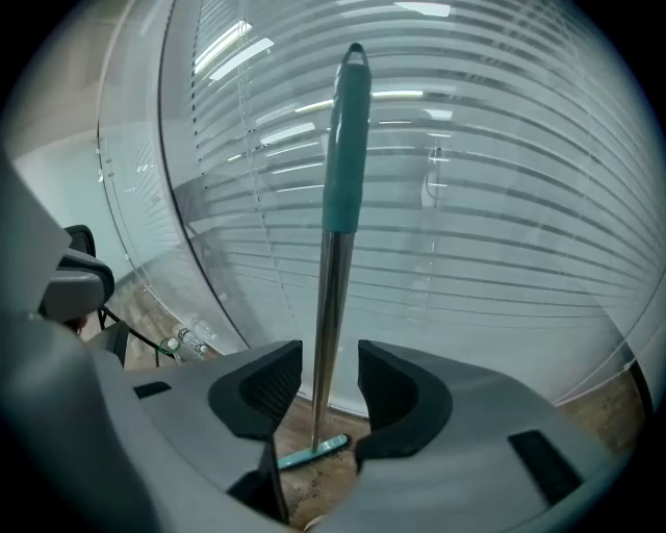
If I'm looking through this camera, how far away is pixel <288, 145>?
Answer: 14.0 cm
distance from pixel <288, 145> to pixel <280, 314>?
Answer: 28.1 cm
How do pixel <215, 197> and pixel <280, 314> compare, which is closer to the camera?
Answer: pixel <215, 197>
